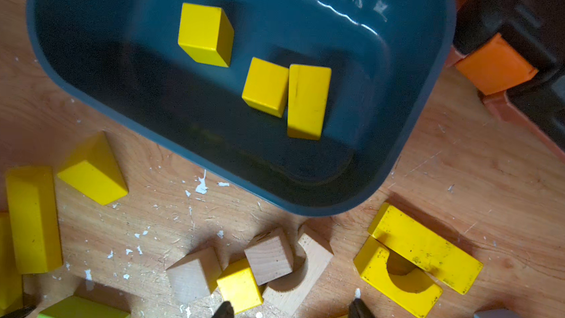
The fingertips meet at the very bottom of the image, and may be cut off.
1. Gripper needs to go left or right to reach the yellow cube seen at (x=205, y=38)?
Left.
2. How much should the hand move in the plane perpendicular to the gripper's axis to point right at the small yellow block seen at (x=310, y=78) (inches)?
0.4 in right / 3.1 in up.
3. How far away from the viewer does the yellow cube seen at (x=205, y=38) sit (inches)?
6.6 in.
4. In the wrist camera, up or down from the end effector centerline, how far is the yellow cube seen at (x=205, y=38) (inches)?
4.1 in up.
